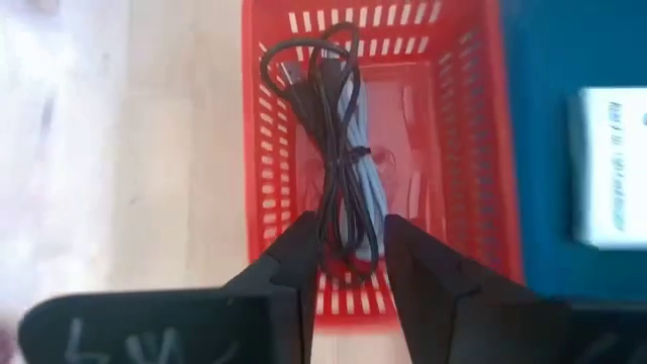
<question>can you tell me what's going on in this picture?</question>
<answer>a gripper with dark fingers is positioned over a red plastic basket holding bundled black and pale cables, with a pale surface on the left and a blue area with a white box on the right.</answer>
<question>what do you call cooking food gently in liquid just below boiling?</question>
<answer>simmering</answer>
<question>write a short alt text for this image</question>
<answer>bundled cables in a red plastic basket, seen from above between two dark gripper fingers.</answer>
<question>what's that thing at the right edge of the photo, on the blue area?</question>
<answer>it's a white box-like object with some dark printing on it.</answer>
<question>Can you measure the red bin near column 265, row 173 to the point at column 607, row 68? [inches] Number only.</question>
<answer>8.6</answer>
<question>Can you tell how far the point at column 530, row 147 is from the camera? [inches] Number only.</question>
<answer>7.9</answer>
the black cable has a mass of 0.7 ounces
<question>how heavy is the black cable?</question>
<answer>0.7 ounces</answer>
